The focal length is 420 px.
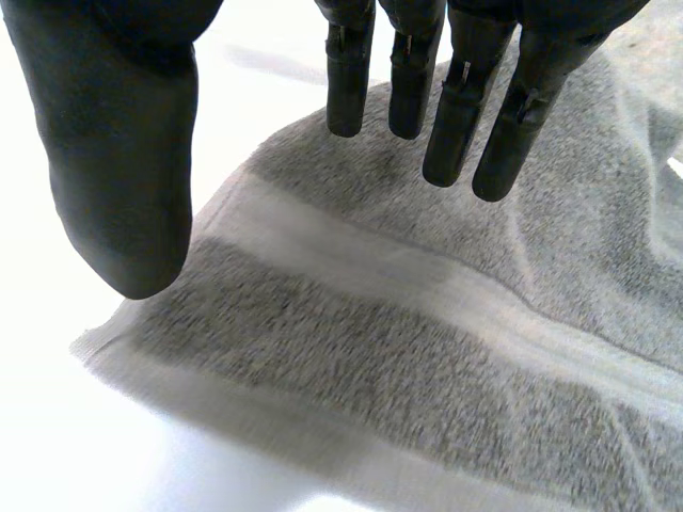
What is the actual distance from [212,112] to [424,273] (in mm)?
160

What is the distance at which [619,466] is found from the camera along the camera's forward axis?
14.9 cm

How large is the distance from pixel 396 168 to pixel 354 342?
9.9 cm

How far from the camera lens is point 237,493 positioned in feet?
0.389

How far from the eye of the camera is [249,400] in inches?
5.20

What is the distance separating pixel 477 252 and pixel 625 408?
0.289ft

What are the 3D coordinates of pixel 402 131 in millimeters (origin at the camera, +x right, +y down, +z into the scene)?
(28, -52, 182)

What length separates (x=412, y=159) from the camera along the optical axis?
21.7 centimetres

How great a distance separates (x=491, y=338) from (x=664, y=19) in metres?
0.734

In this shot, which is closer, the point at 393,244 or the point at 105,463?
the point at 105,463

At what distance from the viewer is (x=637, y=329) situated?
207 mm

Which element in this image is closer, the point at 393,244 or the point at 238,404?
the point at 238,404

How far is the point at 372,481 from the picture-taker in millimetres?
127

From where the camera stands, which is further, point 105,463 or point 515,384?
point 515,384

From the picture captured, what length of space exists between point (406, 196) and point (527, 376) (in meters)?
0.097

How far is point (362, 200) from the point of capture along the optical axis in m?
0.203

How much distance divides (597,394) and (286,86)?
0.247 meters

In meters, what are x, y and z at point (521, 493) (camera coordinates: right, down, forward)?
(0.059, 0.077, 0.133)

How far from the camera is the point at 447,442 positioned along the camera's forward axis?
13.9 centimetres

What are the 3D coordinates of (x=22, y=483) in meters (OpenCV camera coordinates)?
(-0.084, 0.062, 0.112)

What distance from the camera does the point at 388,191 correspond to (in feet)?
0.682
